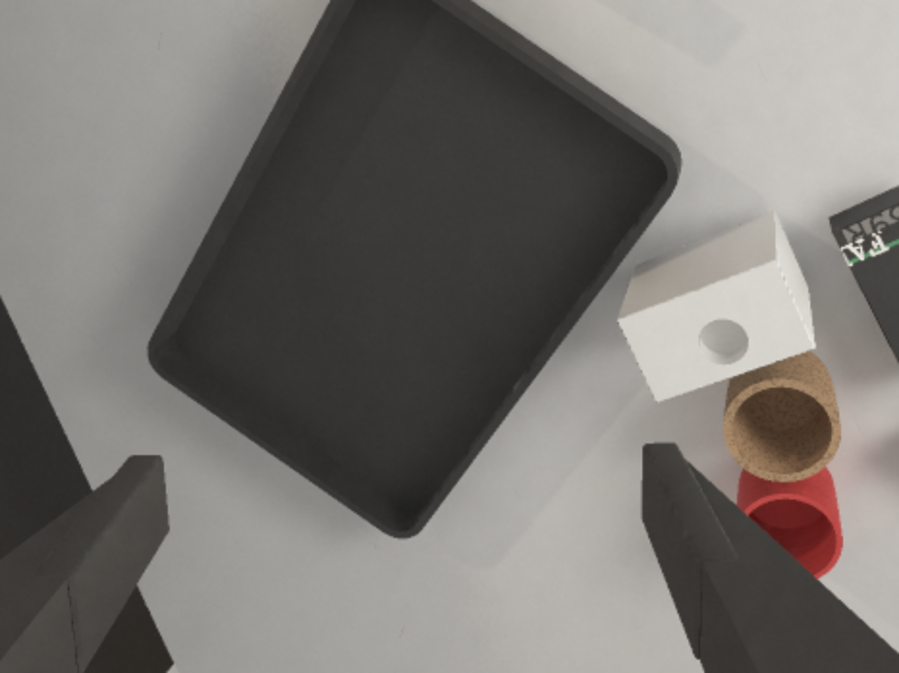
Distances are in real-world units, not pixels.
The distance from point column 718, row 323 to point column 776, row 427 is 105mm.
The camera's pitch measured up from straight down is 27 deg.
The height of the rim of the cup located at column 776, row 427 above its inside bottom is 45mm.
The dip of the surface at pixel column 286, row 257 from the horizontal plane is 0 deg.
